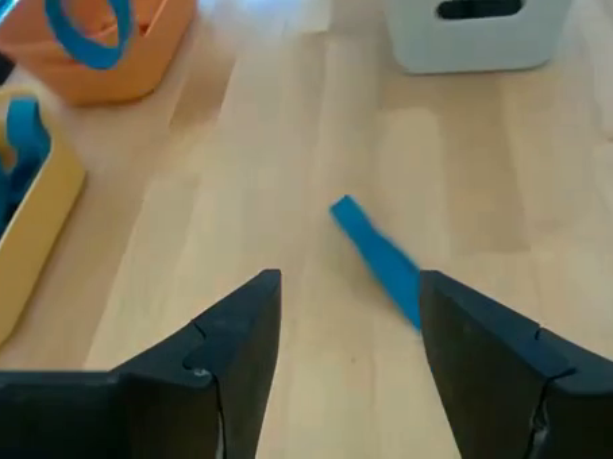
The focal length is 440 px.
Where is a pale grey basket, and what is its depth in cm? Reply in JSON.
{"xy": [494, 42], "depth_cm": 32.2}
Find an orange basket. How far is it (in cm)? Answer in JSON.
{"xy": [83, 85], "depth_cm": 40.9}
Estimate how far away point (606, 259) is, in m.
0.25
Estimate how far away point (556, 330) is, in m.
0.24
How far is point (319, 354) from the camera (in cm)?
25.7
